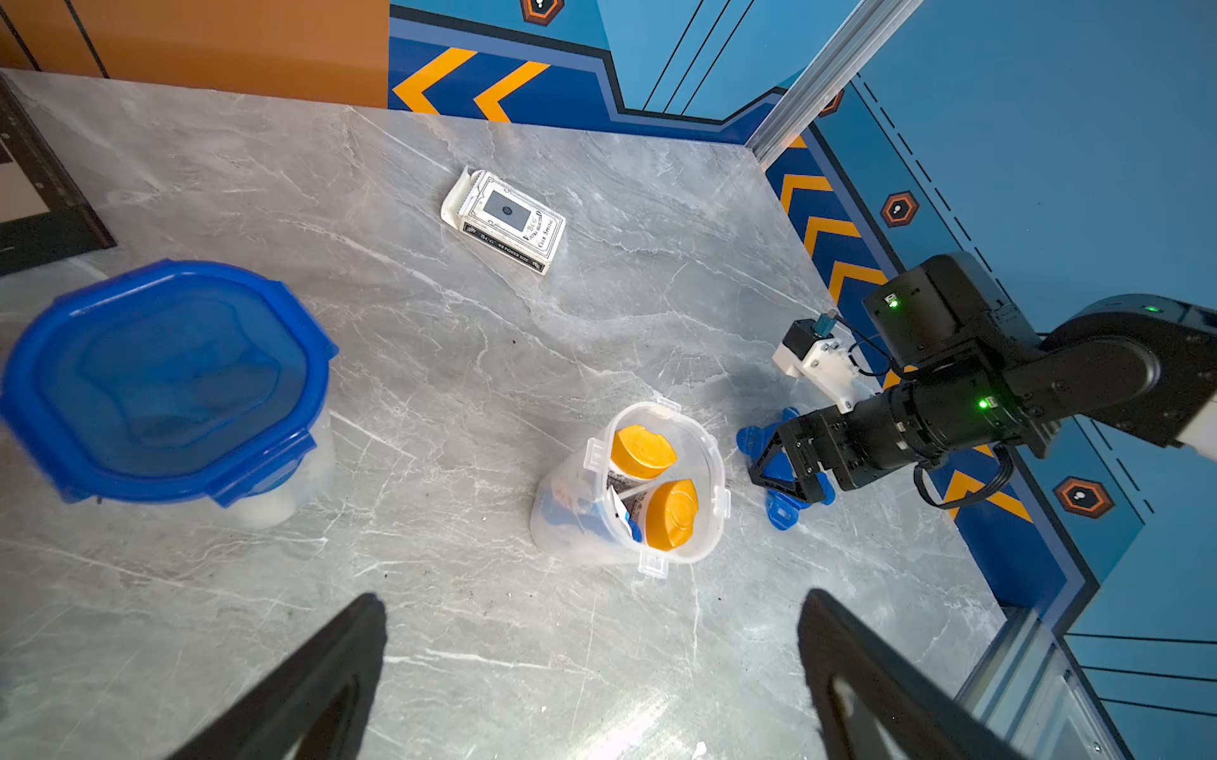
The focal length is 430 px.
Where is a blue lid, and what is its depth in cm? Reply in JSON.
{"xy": [167, 375], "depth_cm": 14.8}
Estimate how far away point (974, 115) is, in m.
0.512
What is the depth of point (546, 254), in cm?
40.6
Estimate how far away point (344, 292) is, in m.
0.332
